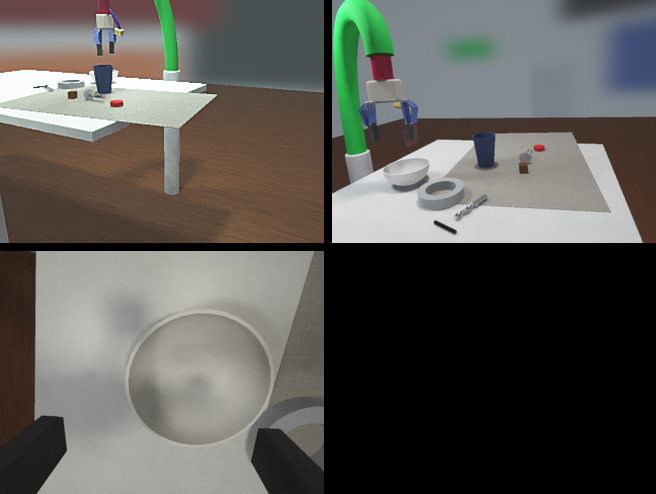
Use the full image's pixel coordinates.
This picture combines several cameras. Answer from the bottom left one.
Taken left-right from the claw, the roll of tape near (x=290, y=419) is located 5.4 inches right.
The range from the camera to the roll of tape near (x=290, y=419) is 8.3 inches.
